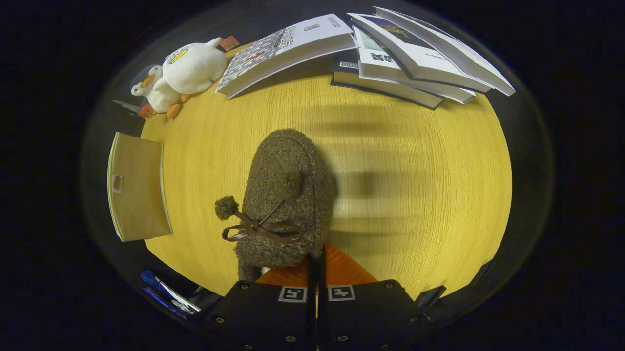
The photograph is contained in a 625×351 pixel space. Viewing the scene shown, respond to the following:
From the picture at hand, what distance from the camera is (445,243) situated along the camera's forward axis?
0.504 ft

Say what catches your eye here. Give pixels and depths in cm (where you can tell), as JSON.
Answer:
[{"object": "white plush duck", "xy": [180, 73]}, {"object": "thin brown lace bow", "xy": [259, 228]}, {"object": "table", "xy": [415, 194], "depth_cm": 16.6}, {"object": "shoe", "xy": [285, 194]}]

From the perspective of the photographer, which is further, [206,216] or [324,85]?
[206,216]

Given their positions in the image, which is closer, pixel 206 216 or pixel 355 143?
pixel 355 143

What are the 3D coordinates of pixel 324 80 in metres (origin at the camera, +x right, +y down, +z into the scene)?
(0.010, -0.168, 0.187)

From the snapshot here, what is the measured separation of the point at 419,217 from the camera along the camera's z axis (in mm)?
164

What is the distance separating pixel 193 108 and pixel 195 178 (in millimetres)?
192

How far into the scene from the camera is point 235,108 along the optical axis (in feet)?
0.703

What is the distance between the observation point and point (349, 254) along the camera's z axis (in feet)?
0.590

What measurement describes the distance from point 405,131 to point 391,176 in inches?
2.65

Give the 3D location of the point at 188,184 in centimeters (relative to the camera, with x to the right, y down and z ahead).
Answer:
(-24.9, 0.6, 23.3)

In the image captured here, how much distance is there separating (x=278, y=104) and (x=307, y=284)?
23.8 cm

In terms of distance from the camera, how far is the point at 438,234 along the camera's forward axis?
0.515 ft

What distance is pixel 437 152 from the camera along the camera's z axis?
16.0 centimetres

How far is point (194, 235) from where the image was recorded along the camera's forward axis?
23.3 cm

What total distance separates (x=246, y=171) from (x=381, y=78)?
225 millimetres

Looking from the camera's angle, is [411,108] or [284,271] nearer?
[284,271]

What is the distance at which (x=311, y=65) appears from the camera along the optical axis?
19.1cm
